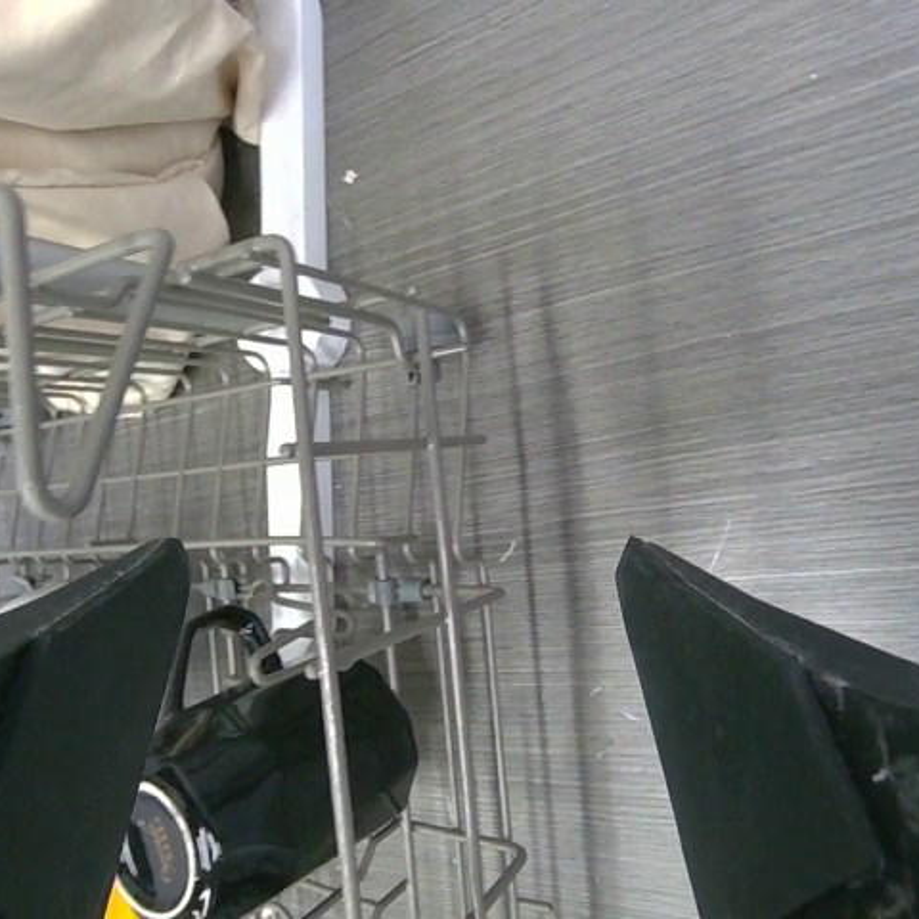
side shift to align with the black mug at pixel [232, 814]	Left by 5.6 centimeters
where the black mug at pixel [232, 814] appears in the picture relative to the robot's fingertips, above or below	Below
